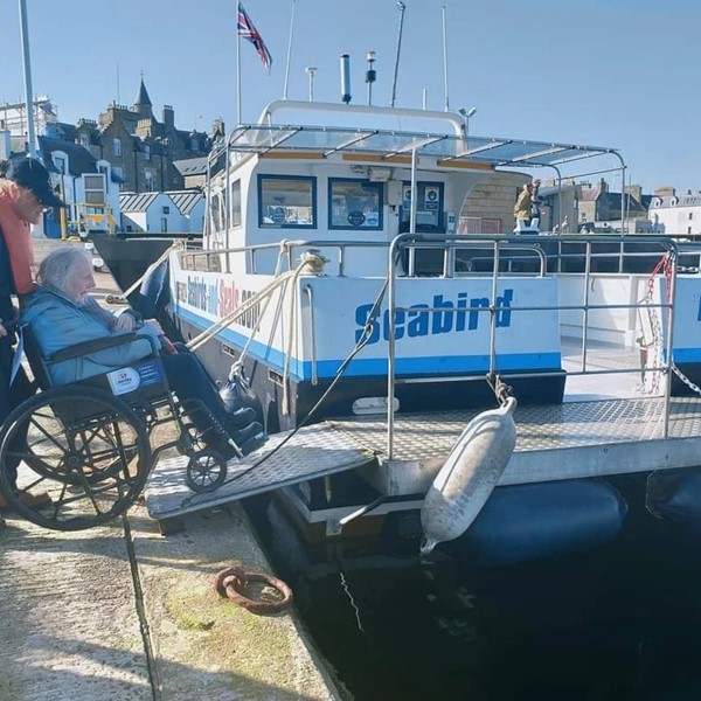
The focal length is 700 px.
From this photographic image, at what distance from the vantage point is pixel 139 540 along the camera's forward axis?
3.70 m

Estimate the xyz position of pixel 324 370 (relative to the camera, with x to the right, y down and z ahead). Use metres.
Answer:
(-0.16, 0.13, 4.30)

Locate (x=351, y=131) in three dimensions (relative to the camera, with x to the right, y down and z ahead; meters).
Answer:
(0.00, -1.83, 5.81)

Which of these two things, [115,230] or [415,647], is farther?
[115,230]

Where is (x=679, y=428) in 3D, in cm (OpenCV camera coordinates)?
(204, 48, 433)

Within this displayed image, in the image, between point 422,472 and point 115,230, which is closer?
point 422,472

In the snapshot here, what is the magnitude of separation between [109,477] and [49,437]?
475 mm

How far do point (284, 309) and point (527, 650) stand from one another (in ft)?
8.22

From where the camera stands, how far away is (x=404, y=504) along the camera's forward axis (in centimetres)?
435

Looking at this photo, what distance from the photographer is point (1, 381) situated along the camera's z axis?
3.70 m

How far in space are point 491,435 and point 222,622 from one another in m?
1.54

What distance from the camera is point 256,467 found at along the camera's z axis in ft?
13.2

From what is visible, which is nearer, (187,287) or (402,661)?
(402,661)

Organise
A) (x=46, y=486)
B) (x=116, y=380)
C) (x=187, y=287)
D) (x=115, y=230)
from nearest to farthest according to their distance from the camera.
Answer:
(x=116, y=380)
(x=46, y=486)
(x=187, y=287)
(x=115, y=230)

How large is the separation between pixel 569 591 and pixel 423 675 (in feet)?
4.55

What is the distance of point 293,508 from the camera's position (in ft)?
15.4

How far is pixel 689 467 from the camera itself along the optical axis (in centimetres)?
445

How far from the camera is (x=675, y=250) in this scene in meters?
4.09

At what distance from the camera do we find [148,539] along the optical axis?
3.72 meters

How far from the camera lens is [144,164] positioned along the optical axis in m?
61.8

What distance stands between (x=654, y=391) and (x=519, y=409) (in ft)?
4.24

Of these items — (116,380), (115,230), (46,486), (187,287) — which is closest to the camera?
(116,380)

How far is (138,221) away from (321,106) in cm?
4339
